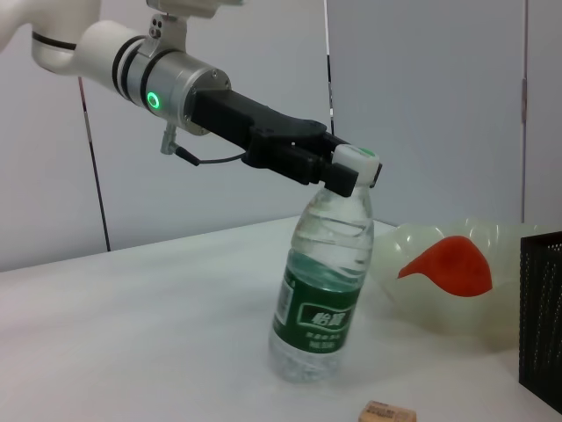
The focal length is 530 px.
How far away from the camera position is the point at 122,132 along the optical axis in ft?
2.724

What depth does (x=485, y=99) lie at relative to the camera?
0.634 meters

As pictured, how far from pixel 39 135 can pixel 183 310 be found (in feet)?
1.304

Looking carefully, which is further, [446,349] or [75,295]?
[75,295]

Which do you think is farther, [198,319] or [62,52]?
[198,319]

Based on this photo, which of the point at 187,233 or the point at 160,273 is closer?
the point at 160,273

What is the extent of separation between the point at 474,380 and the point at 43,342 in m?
0.396

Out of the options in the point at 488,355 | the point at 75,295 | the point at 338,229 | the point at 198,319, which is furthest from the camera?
the point at 75,295

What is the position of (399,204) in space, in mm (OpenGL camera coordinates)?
(173, 12, -821)

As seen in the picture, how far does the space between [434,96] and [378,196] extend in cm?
21.0

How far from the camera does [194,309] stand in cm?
57.1

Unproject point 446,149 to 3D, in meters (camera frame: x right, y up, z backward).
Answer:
(0.211, 0.083, -0.706)

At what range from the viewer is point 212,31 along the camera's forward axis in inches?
33.30

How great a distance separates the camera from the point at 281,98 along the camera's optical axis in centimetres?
90.7

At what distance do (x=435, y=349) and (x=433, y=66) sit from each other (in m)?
0.402

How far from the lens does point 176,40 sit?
0.411 meters

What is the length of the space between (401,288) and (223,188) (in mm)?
501

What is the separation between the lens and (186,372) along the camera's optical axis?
1.454 feet

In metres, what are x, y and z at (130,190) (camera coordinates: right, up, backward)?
(-0.250, 0.035, -0.852)

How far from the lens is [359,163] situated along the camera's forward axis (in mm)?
358

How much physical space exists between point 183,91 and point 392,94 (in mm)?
467

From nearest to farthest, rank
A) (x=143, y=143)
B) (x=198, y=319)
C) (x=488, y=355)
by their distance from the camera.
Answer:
(x=488, y=355) → (x=198, y=319) → (x=143, y=143)

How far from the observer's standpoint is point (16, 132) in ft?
2.537
